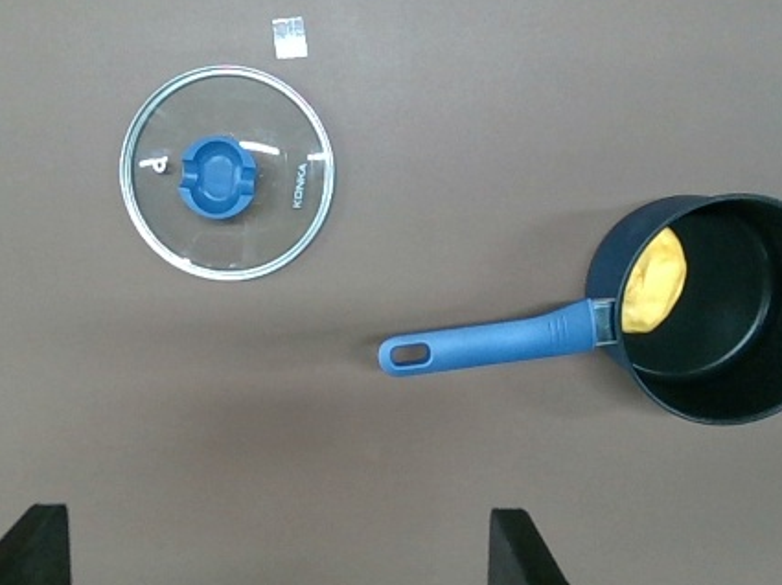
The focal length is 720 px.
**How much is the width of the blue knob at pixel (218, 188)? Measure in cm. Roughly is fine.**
5

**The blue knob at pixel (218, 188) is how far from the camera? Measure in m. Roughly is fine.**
0.53

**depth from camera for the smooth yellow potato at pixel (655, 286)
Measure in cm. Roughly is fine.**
56

